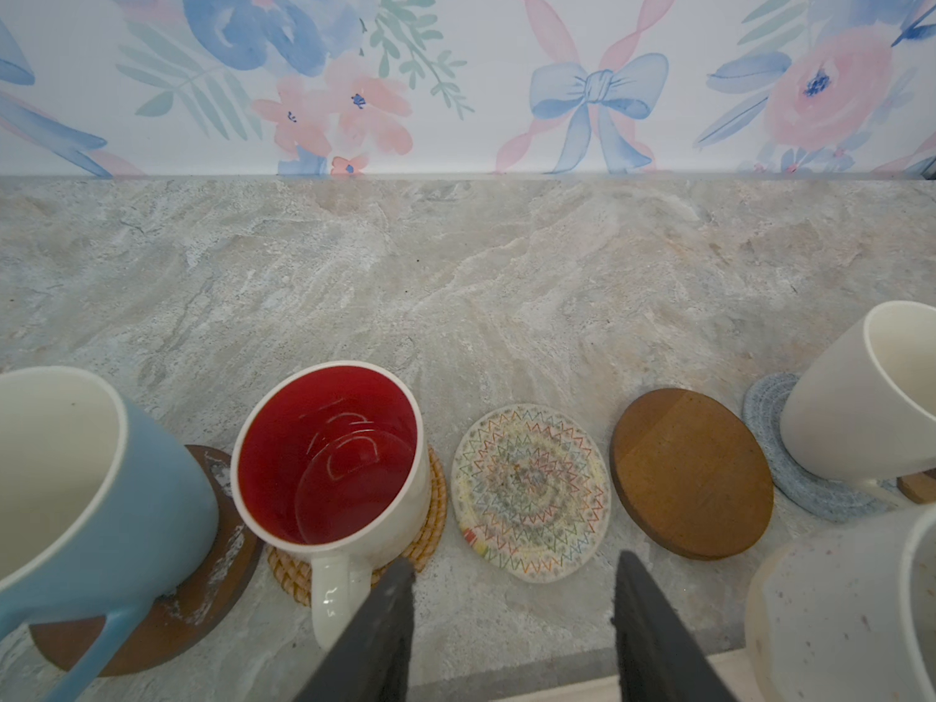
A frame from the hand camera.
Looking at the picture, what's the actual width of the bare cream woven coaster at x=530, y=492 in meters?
Maybe 0.102 m.

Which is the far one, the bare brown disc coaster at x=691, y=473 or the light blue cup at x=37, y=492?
The bare brown disc coaster is more distant.

